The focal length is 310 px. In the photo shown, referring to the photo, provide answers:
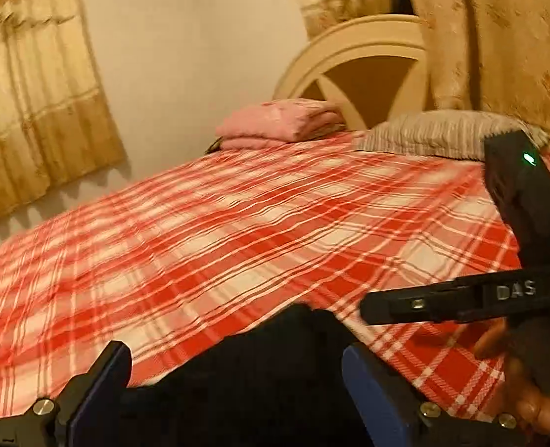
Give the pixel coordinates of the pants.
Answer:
(232, 415)

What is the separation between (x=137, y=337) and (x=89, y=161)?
1.95 m

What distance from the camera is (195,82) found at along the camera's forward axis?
215.5 centimetres

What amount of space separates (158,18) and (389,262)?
2451 mm

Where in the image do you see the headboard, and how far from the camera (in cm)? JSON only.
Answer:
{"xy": [371, 64], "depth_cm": 114.8}

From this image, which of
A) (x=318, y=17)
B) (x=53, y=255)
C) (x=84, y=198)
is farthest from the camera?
(x=84, y=198)

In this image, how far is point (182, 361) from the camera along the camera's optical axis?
0.27 meters

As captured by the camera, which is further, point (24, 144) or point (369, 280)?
point (24, 144)

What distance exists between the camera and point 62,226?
92.1 cm

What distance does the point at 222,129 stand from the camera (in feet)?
4.99

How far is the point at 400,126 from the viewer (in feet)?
2.85

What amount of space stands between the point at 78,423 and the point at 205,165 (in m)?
1.28

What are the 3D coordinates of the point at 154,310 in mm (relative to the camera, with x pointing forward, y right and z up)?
(355, -153, -110)

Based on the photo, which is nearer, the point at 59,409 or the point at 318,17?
the point at 59,409

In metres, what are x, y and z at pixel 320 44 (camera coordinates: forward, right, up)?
(1.320, 0.250, 0.898)

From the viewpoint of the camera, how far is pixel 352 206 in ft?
1.82

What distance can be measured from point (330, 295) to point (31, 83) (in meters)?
2.27

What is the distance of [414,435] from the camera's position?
5.7 cm

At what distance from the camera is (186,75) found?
2.10m
